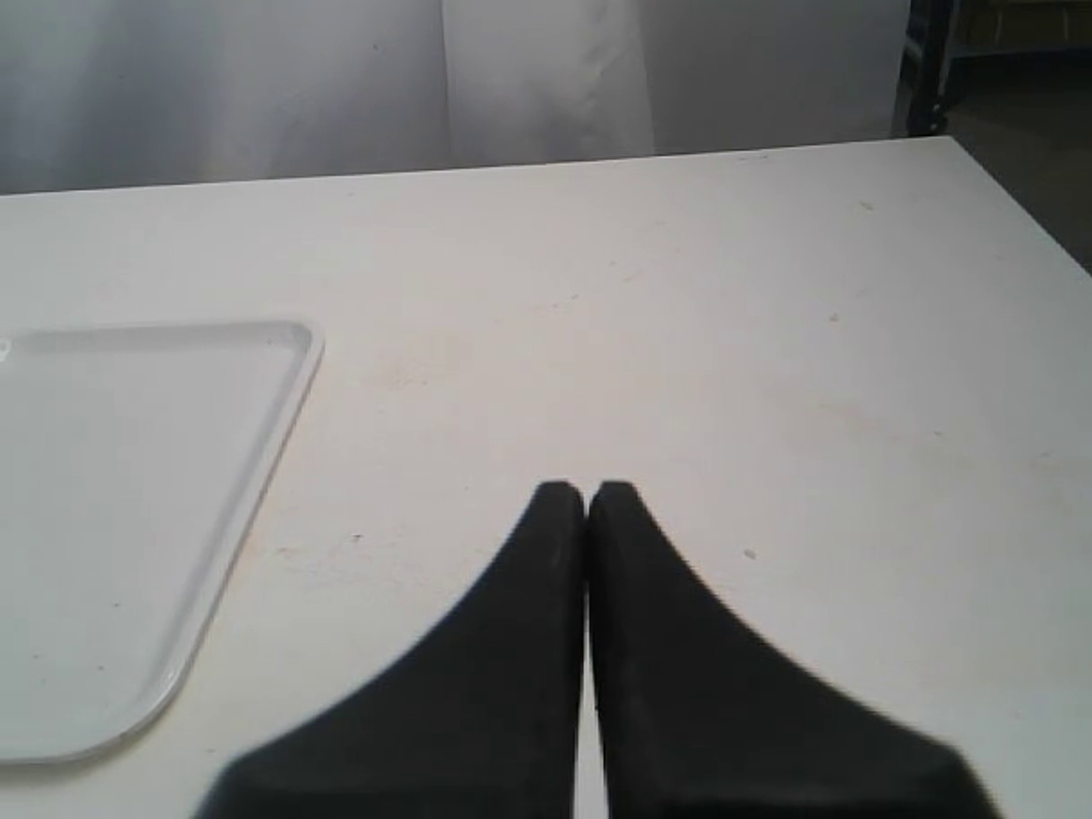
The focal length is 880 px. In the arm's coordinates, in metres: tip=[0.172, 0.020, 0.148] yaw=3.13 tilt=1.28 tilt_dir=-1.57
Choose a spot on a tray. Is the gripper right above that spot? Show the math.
Tray: at (146, 431)
Where the gripper would land: below the image
Offset right in the image ~ -0.214 m
Offset up in the image ~ 0.248 m
Image right, in the arm's axes = (cos(yaw), sin(yaw)) = (cos(3.13), sin(3.13)) = (-1.000, 0.012)
Image up, in the arm's axes = (-sin(yaw), cos(yaw)) = (-0.012, -1.000)
Move = offset right * image right + offset up * image up = -0.214 * (-1.000, 0.012) + 0.248 * (-0.012, -1.000) = (0.211, -0.251) m
Target = tip + move = (0.172, 0.020) + (0.211, -0.251) = (0.383, -0.231) m
Distance to move = sqrt(0.211**2 + (-0.251)**2) = 0.328 m
Lined up (within 0.02 m)? 0.328 >= 0.02, so no
